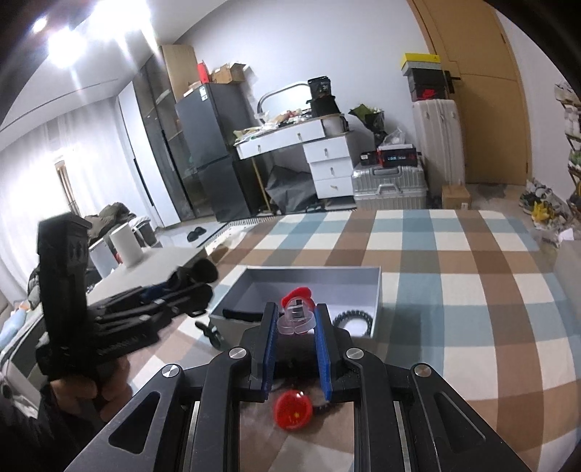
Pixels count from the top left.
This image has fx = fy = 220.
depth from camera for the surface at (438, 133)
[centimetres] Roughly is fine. 107 centimetres.
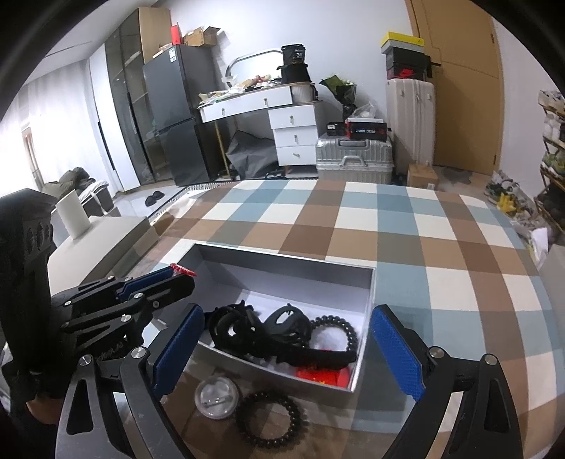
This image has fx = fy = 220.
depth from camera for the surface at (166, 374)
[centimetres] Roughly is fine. 6 centimetres.
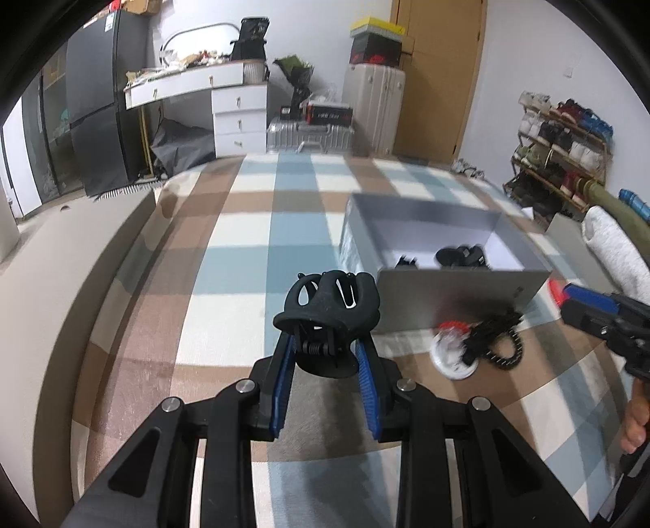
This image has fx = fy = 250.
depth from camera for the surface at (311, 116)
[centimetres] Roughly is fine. 111 centimetres.
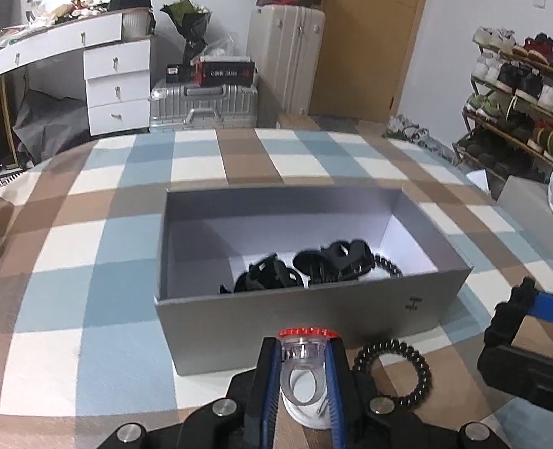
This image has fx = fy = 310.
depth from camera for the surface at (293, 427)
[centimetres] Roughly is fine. 14 centimetres.
